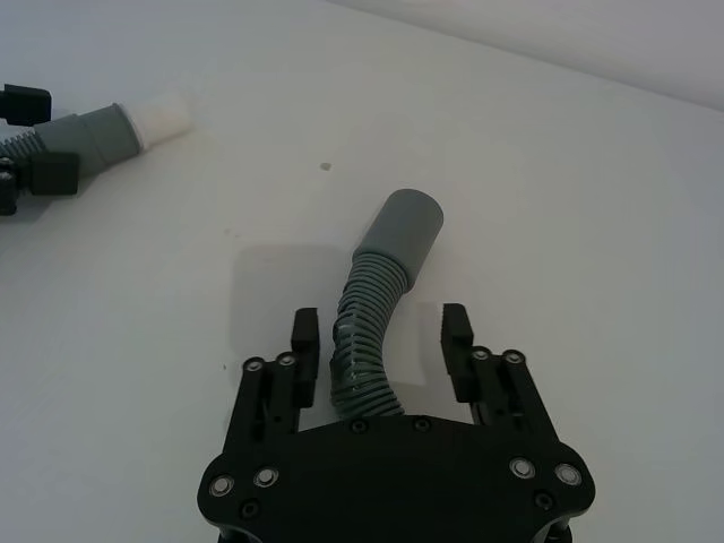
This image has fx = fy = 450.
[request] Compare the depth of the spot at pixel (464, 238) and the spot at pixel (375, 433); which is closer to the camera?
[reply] the spot at pixel (375, 433)
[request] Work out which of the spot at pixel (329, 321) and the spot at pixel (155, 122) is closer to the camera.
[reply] the spot at pixel (329, 321)
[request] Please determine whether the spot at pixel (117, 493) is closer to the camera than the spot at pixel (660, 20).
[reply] yep
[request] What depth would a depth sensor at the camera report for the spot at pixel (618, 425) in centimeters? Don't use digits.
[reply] seventeen centimetres
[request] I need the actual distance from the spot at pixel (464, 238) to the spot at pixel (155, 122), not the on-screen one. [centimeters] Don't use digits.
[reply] sixteen centimetres
